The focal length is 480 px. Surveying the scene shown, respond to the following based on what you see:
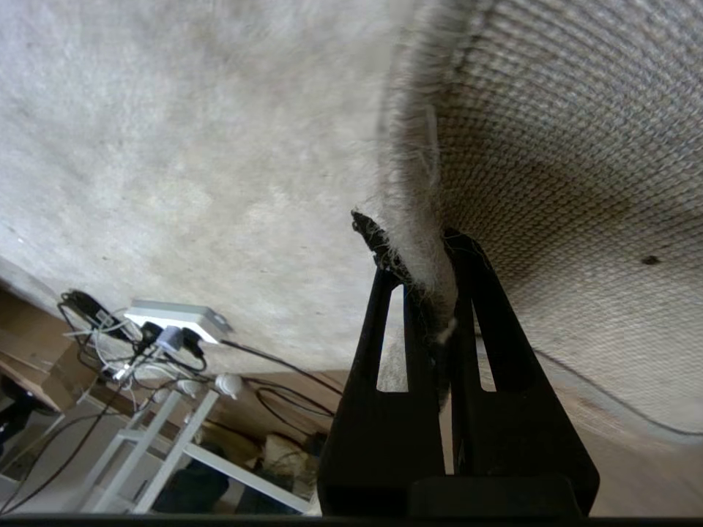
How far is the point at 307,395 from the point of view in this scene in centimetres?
92.0

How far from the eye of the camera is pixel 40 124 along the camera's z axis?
48.5 cm

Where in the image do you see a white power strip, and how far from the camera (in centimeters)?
(173, 318), 74.5 centimeters

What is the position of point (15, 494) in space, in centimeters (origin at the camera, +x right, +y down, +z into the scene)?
(-105.4, 72.7, 156.9)

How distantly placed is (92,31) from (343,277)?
0.29 meters

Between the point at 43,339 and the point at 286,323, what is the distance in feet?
2.60

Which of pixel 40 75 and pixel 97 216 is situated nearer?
pixel 40 75

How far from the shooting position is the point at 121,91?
1.292 ft

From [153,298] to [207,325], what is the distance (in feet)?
0.40

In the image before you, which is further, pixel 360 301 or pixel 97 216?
pixel 97 216

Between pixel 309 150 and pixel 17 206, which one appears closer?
pixel 309 150

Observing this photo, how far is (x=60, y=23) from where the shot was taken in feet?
1.18

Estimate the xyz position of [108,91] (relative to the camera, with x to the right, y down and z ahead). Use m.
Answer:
(-0.194, -0.138, 0.400)

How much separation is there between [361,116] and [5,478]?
6.047 ft

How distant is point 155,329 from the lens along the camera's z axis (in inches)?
30.81

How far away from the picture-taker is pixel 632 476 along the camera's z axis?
0.61 m

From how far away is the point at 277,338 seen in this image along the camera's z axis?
71.6 centimetres

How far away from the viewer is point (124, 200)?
54.6 cm
